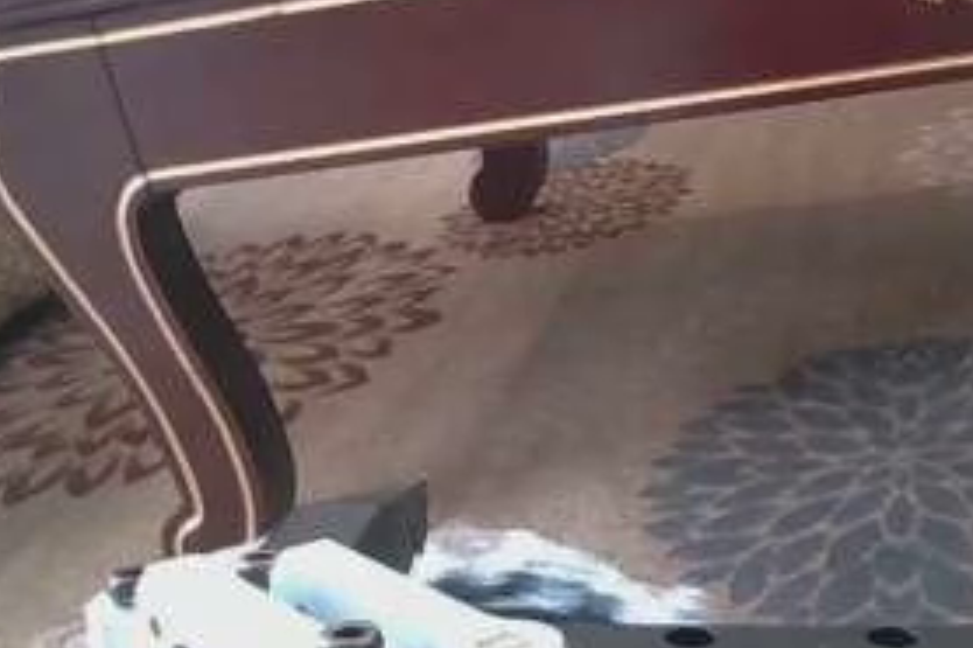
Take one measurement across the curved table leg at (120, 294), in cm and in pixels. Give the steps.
Actual size: about 8.1 cm
Edges: (79, 314), (192, 260)
Size in the image = sqrt((192 - 79)^2 + (314 - 260)^2) = 125 px
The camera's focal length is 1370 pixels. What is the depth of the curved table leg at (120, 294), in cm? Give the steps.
Depth = focal length * actual size / size in the image = 1370 * 8.1 / 125 = 88.8 cm
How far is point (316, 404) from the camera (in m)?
1.262
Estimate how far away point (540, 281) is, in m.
1.437
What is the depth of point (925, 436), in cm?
100.8
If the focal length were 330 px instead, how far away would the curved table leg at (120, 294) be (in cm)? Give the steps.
Depth = focal length * actual size / size in the image = 330 * 8.1 / 125 = 21.4 cm
